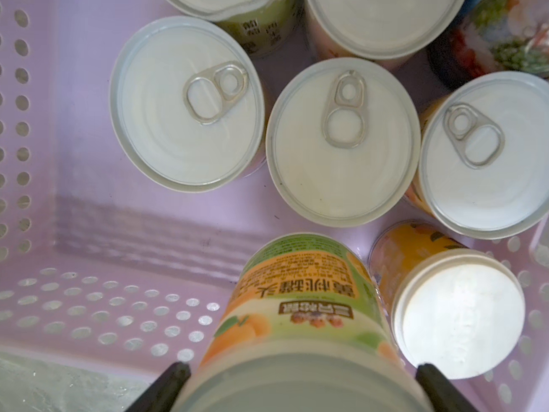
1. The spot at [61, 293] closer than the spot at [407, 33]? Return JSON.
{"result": false}
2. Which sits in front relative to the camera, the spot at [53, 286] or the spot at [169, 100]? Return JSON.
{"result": "spot at [169, 100]"}
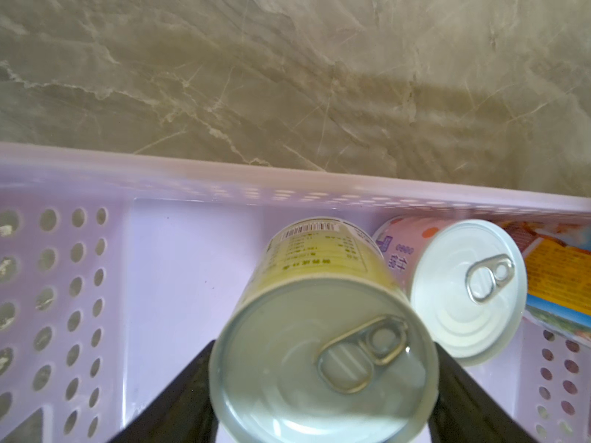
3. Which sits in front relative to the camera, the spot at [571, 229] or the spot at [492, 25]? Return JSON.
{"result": "spot at [571, 229]"}
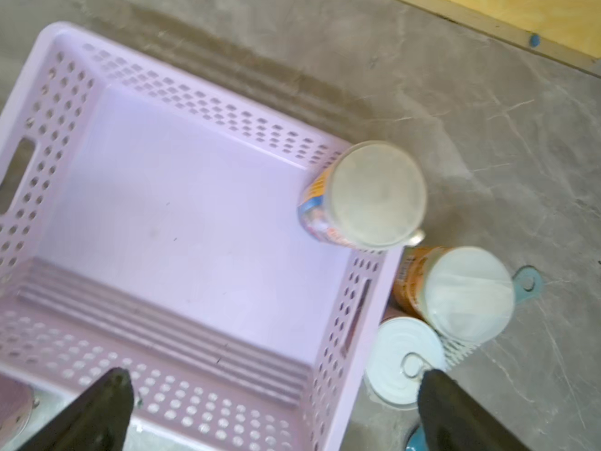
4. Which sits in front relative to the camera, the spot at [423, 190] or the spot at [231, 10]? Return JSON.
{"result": "spot at [423, 190]"}
